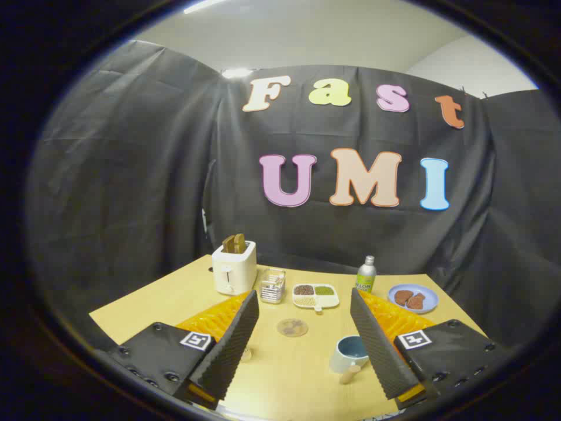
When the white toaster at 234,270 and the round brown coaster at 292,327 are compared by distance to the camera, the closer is the round brown coaster.
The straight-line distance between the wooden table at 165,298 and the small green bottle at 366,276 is 0.69 m.
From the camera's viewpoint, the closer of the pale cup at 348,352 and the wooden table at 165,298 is the pale cup.
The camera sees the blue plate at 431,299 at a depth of 0.43 m.
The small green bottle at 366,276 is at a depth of 0.51 m.
